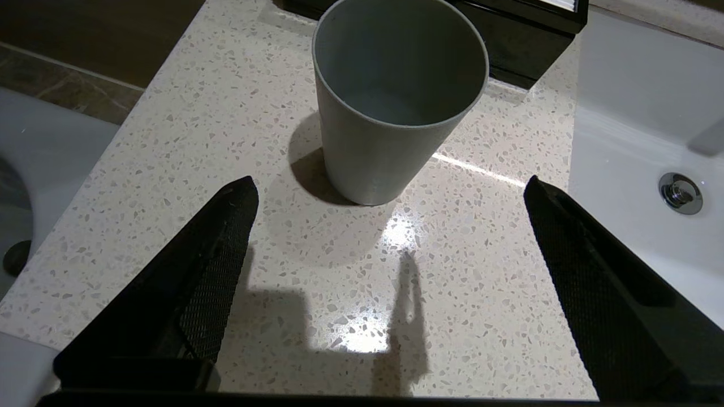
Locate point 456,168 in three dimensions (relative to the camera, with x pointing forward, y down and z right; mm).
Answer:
(267, -30, 69)

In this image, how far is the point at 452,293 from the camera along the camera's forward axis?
23.4 cm

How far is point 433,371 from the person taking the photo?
21.7cm

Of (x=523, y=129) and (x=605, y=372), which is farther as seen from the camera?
(x=523, y=129)

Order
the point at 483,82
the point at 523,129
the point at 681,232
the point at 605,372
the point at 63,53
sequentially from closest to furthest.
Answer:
1. the point at 605,372
2. the point at 483,82
3. the point at 523,129
4. the point at 681,232
5. the point at 63,53

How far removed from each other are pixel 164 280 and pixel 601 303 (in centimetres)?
9.1

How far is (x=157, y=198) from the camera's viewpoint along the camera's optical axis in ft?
0.76

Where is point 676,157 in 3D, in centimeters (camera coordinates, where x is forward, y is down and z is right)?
(47.6, -6.8, 41.2)

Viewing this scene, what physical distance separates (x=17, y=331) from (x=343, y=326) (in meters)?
0.18

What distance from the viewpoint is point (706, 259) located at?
0.43 m

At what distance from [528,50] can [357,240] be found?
189 mm

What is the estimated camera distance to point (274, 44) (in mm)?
285

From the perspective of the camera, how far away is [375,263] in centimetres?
23.5

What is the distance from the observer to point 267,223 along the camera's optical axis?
236 mm

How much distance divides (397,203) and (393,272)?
0.05m

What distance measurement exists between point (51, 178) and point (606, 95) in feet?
2.32

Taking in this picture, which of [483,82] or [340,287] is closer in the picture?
[483,82]

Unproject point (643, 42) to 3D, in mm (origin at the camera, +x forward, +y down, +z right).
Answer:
(379, -175, 294)

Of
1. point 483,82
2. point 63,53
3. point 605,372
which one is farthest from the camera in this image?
point 63,53

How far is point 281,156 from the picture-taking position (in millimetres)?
253

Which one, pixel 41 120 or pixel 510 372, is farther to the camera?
pixel 41 120

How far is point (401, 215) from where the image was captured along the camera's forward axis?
24.8cm

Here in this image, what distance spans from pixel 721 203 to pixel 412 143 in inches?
20.99
